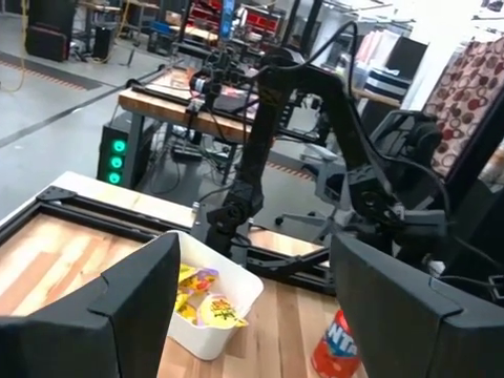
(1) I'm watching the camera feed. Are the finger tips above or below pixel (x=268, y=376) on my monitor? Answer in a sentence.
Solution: The finger tips appear above pixel (x=268, y=376) in the photo.
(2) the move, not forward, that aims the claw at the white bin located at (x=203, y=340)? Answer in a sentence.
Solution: It needs 0.046 m left and 0.301 m down.
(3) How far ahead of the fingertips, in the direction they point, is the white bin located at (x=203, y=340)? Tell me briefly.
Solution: Approx. 0.277 m.
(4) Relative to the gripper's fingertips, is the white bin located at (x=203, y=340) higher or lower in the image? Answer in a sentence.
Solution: The white bin located at (x=203, y=340) is lower in the image.
